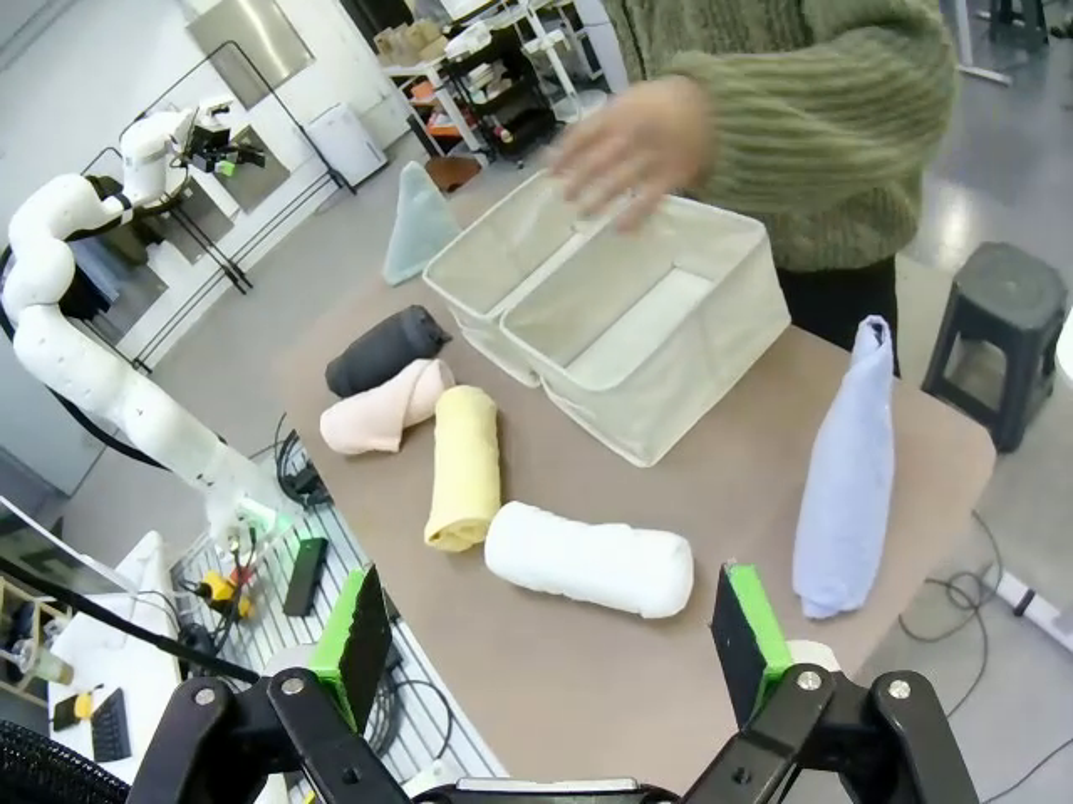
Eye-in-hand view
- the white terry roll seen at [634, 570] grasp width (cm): 7
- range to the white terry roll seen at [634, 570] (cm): 54
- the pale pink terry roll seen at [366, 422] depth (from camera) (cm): 86
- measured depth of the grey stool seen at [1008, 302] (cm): 106
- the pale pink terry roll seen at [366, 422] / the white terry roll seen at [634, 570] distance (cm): 48
